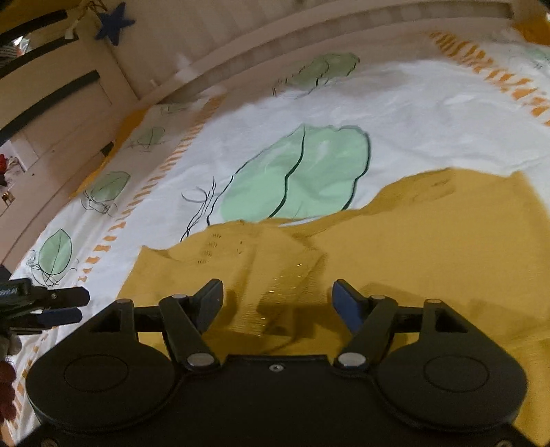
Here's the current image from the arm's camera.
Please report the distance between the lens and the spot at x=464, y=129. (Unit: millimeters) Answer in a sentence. The range from the camera to the spot at x=464, y=129 is 226mm.
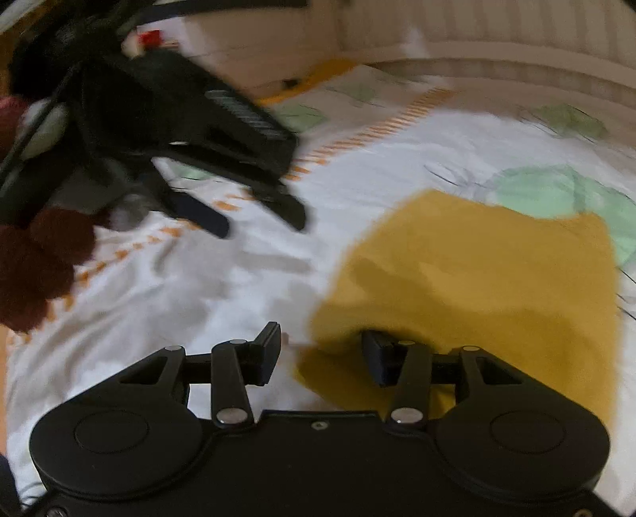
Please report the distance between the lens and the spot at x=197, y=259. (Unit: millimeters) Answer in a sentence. The range from the camera to the spot at x=197, y=259 is 290mm.
